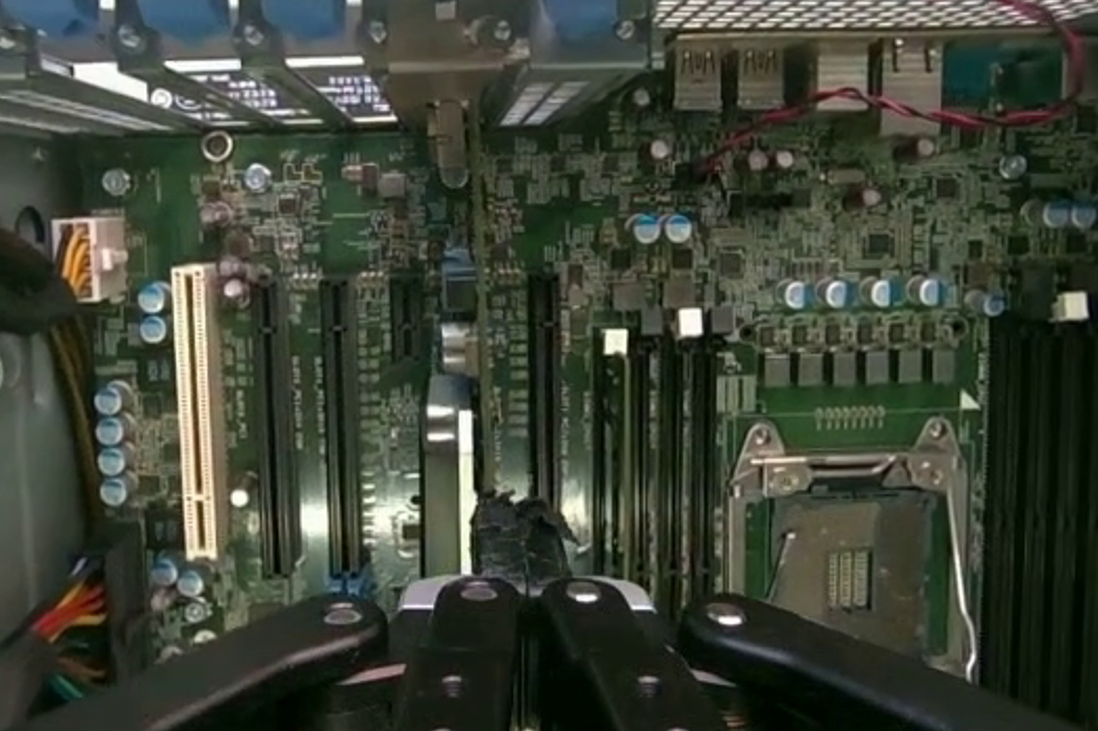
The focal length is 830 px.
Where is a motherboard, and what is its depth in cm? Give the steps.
Pixel: (730, 365)
Opposite edges: (97, 348), (989, 369)
Apparent size = √((989 − 97)² + (369 − 348)²) = 892 px
Physical size ≈ 27.4 cm
Depth = focal length × physical size / apparent size = 830 × 27.4 / 892 = 25.5 cm
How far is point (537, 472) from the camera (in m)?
0.250
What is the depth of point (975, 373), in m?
0.255
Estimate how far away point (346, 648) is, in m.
0.093
